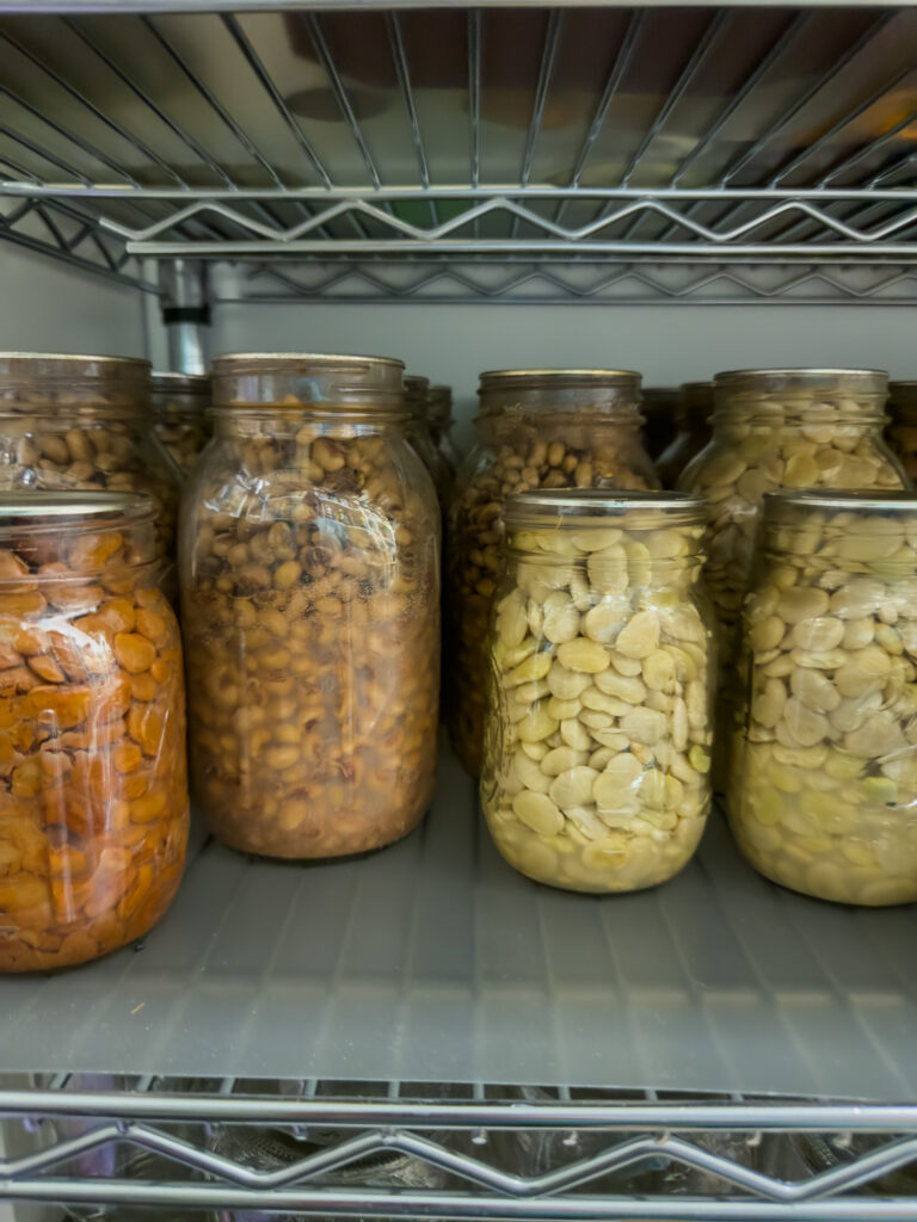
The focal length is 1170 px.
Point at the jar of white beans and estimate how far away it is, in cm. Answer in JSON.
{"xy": [598, 689], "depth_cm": 39.1}
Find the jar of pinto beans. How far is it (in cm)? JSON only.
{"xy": [312, 608], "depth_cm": 40.7}
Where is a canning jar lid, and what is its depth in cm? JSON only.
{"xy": [603, 507], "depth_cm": 37.8}
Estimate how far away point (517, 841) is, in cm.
41.1
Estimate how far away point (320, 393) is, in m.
0.404
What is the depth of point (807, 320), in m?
0.597
